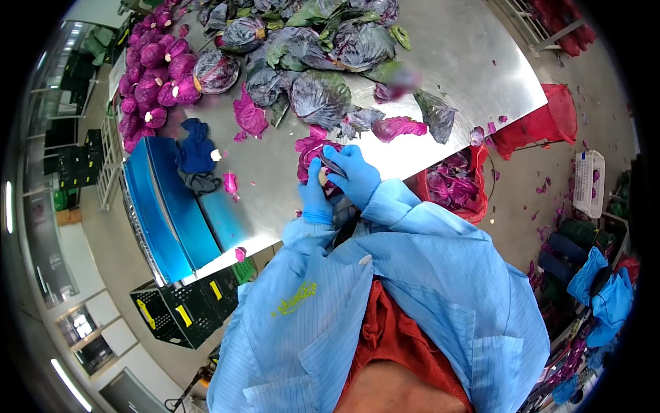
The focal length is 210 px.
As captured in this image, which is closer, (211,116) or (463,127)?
(463,127)

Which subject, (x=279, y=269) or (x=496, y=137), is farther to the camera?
(x=496, y=137)

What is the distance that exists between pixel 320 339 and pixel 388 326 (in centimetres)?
6.5

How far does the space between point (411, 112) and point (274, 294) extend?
51.2 cm

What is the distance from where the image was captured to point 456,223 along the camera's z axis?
0.357 metres

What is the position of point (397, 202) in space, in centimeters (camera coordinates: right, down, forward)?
(13.7, -1.0, 37.1)

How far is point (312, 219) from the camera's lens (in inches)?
15.55

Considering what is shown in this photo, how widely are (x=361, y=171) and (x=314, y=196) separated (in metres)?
0.102

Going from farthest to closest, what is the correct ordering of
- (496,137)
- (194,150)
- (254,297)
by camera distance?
(496,137), (194,150), (254,297)

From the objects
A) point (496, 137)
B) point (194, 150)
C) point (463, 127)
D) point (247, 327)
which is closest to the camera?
point (247, 327)

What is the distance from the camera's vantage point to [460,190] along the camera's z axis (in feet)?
2.209

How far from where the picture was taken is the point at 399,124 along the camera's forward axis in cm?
48.0

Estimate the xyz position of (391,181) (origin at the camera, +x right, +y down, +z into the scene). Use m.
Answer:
(0.138, -0.053, 0.406)

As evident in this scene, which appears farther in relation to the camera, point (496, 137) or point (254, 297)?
point (496, 137)

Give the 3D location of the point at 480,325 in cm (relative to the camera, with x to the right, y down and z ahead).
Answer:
(15.5, 11.6, 14.0)

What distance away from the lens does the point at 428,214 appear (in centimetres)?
36.4

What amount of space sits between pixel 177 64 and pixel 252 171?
496 mm

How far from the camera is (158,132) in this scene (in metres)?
0.657

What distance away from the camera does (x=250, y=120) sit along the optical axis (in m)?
0.551

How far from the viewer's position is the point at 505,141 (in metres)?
0.808

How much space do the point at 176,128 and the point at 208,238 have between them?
1.486ft

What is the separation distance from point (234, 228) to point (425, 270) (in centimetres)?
59.7

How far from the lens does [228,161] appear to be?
60.9cm
